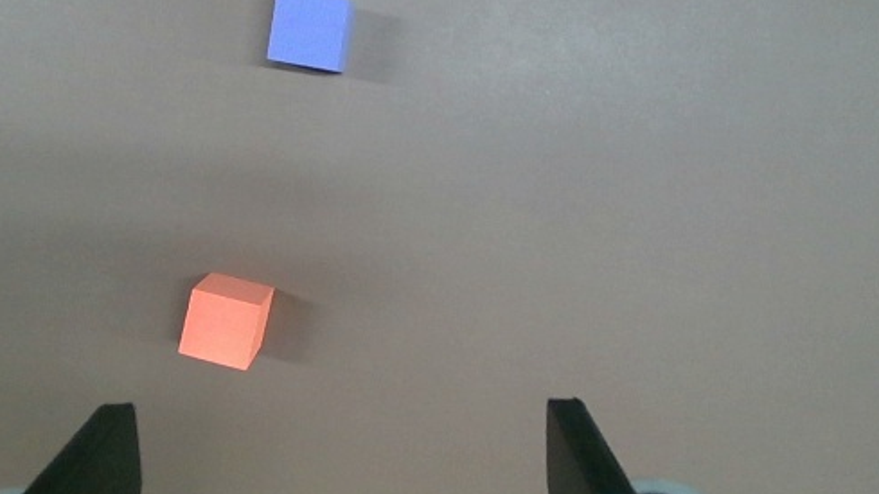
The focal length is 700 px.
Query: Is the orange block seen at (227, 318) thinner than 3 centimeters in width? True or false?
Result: false
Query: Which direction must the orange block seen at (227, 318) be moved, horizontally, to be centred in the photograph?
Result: right
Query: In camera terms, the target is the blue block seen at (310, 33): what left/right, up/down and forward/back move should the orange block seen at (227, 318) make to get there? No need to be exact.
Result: right by 7 centimeters / up by 24 centimeters / back by 3 centimeters
